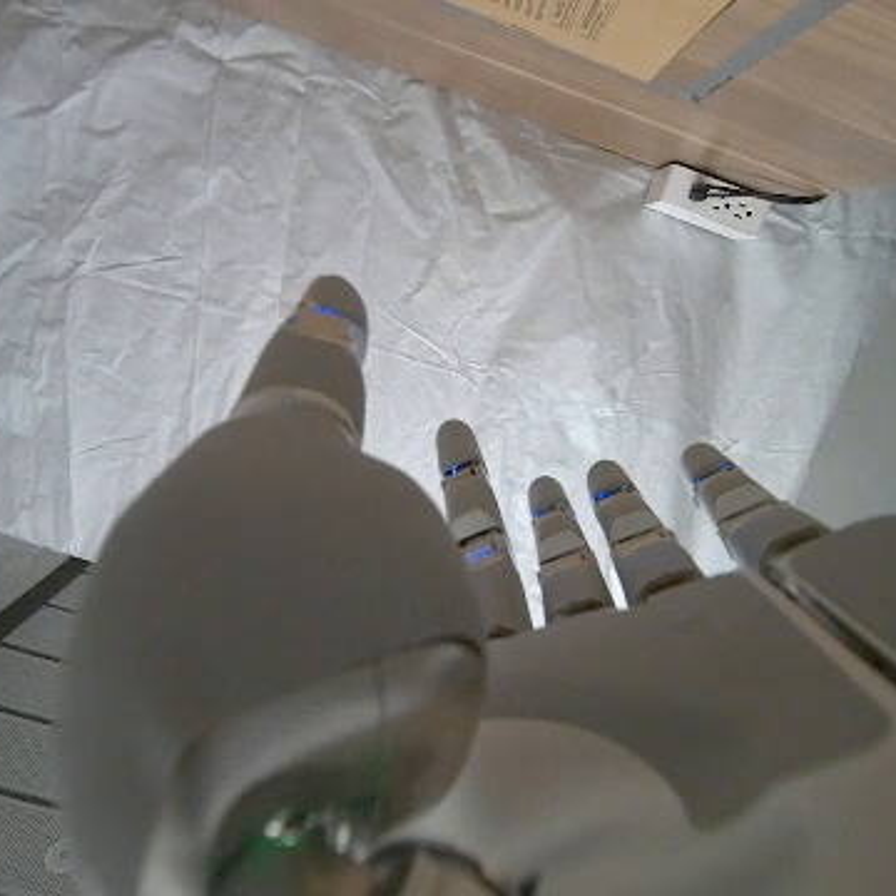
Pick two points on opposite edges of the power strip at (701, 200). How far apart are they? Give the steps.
Real size ≈ 14.6 cm
Opposite edges: (653, 181), (760, 224)
Size in the image = √((760 − 653)² + (224 − 181)²) = 115 px
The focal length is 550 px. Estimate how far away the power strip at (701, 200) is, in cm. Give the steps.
Depth = focal length × real size / size in the image = 550 × 14.6 / 115 = 69.8 cm
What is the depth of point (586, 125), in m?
0.679
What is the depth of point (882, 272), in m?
0.739
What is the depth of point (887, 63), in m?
0.352
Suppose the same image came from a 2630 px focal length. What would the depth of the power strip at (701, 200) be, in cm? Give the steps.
Depth = focal length × real size / size in the image = 2630 × 14.6 / 115 = 333.9 cm
